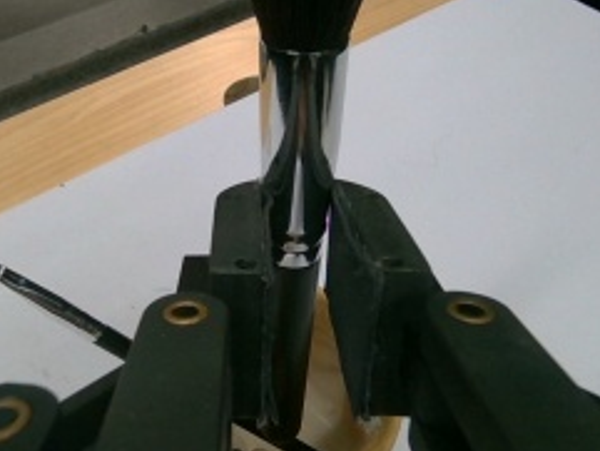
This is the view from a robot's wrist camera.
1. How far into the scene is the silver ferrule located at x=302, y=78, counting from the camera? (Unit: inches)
around 3.1 in
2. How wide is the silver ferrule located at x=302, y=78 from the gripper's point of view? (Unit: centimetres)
around 1.2 cm
